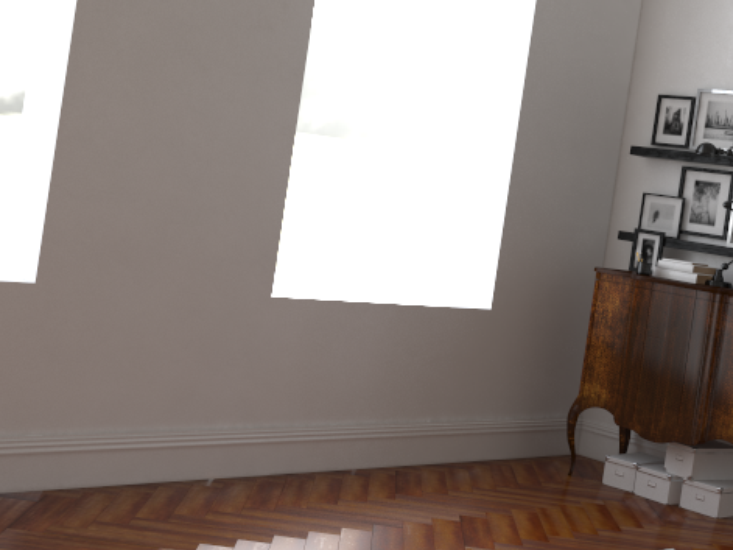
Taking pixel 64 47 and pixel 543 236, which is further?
pixel 543 236

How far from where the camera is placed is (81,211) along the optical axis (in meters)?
5.99

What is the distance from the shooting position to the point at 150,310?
6312 millimetres

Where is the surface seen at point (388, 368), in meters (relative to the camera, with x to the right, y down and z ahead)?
(0.12, 0.50, 7.41)

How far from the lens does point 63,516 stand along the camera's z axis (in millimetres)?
5687

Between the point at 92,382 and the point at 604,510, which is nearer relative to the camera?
the point at 92,382

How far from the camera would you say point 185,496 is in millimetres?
6277

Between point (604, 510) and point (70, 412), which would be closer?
point (70, 412)

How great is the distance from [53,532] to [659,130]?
4.53 metres

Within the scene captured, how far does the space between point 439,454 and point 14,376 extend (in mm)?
2703

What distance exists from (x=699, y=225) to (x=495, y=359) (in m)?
1.45

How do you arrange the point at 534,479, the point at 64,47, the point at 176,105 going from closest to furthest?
the point at 64,47, the point at 176,105, the point at 534,479

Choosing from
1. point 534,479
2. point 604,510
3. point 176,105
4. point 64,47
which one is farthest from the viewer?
point 534,479

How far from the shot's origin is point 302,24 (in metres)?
6.66

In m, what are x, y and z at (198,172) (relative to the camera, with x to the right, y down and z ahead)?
(-0.76, -0.47, 6.38)

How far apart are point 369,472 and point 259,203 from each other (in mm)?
1605

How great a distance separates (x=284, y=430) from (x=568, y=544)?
154cm

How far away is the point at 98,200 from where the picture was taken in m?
6.04

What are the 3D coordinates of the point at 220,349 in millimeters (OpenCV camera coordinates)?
(-684, 349, 6616)

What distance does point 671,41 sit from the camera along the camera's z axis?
27.3ft

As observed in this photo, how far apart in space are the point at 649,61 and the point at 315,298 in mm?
2847

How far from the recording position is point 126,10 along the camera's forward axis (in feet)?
19.6

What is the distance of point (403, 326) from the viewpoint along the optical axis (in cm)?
745
